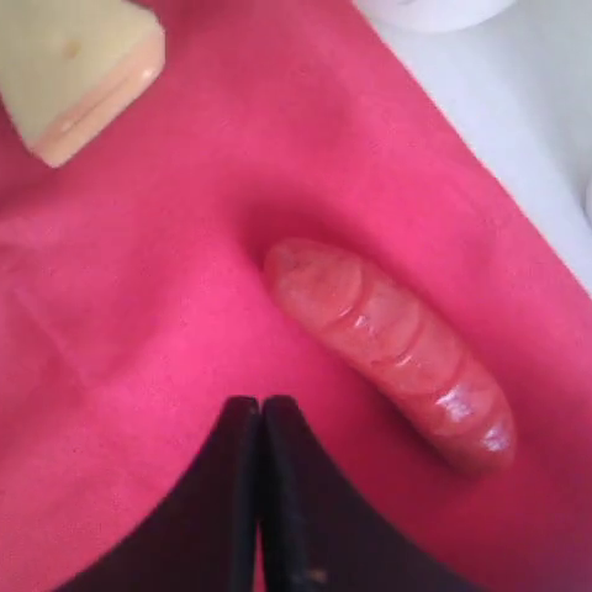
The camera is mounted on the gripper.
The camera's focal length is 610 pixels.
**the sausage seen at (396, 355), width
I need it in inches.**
around 1.1 inches

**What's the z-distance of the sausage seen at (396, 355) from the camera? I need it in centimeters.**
around 17.0 centimeters

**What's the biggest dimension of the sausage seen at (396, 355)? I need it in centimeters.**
around 9.2 centimeters

